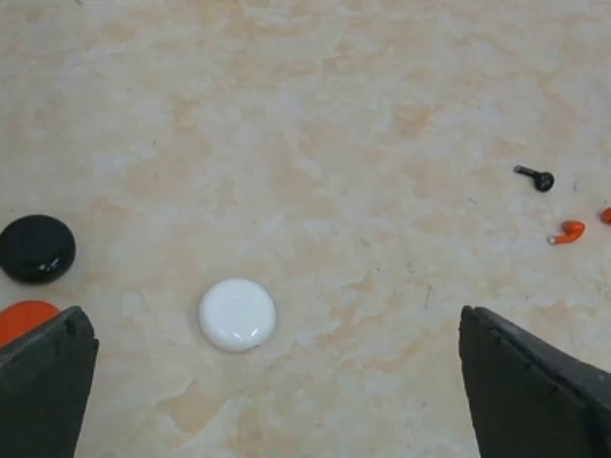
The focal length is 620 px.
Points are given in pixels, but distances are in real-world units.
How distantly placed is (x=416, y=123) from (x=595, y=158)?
0.547ft

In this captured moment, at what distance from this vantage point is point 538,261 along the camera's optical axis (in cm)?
48.7

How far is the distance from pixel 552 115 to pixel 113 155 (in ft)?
1.30

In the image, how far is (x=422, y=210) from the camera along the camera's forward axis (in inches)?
19.43

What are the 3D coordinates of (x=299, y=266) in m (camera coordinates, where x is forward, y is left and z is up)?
(0.443, 0.004, -0.027)

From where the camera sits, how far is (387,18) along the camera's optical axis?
2.042ft

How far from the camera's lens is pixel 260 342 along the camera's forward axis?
39.8cm

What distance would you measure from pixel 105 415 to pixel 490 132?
0.40 metres

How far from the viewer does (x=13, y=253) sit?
0.38 meters

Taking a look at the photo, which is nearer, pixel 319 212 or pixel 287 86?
pixel 319 212

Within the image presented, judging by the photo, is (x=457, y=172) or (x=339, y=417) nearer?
(x=339, y=417)

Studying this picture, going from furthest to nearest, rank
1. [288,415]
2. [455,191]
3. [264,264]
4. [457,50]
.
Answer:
[457,50], [455,191], [264,264], [288,415]

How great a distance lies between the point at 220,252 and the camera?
436mm

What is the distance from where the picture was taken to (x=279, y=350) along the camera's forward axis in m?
0.40

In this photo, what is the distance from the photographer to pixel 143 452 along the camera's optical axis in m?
0.35

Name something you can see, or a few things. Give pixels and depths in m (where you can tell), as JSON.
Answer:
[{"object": "red disc", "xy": [19, 325]}, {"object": "black disc", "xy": [37, 250], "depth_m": 0.388}, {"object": "white disc", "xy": [237, 315], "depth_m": 0.398}]

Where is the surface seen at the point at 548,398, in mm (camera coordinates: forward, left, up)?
(101, -39, -27)

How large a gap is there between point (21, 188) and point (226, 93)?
18.4 centimetres
